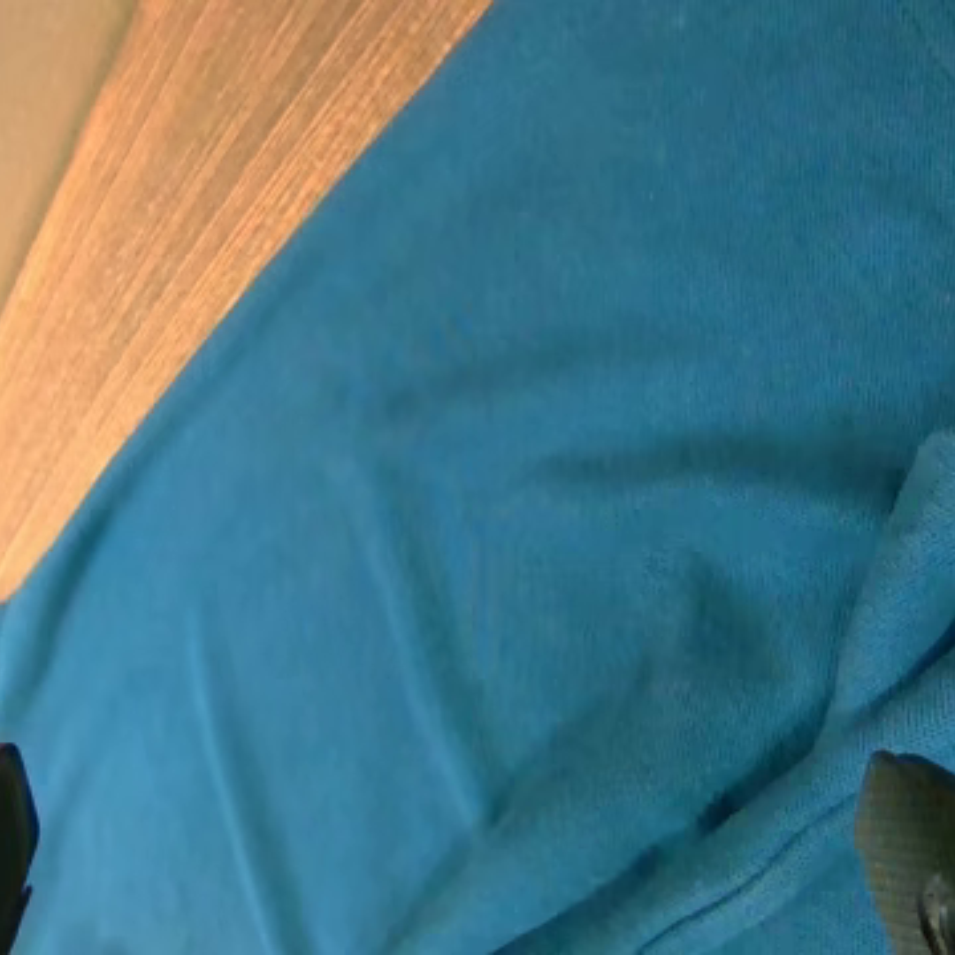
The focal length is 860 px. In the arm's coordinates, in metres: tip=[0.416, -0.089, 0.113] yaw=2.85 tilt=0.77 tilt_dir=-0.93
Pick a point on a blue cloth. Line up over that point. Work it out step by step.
Blue cloth: pixel (728, 449)
Spot straight below the gripper: (800, 632)
Gap right in the picture: about -0.017 m
Gap up in the picture: about 0.041 m
Picture right, in the arm's axes = (cos(yaw), sin(yaw)) = (cos(2.85), sin(2.85)) = (-0.958, 0.287)
Picture up, in the arm's axes = (-sin(yaw), cos(yaw)) = (-0.287, -0.958)
Move = gap right * picture right + gap up * picture up = -0.017 * (-0.958, 0.287) + 0.041 * (-0.287, -0.958) = (0.005, -0.044) m
Goal = tip + move = (0.416, -0.089) + (0.005, -0.044) = (0.421, -0.133) m
Distance to move = sqrt(0.005^2 + (-0.044)^2) = 0.044 m
Lined up to begin with (within 0.02 m)? 0.044 >= 0.02, so no
